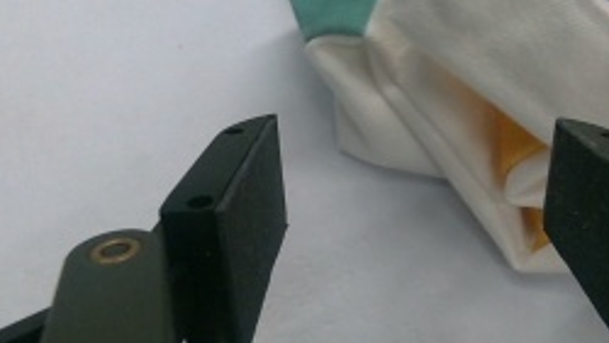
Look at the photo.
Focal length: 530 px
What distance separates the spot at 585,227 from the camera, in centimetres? The spot at 585,227 sits about 9 centimetres away.
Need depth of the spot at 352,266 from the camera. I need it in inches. Maybe 6 inches.
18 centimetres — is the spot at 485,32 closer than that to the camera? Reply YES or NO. YES
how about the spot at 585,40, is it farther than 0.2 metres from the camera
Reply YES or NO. NO
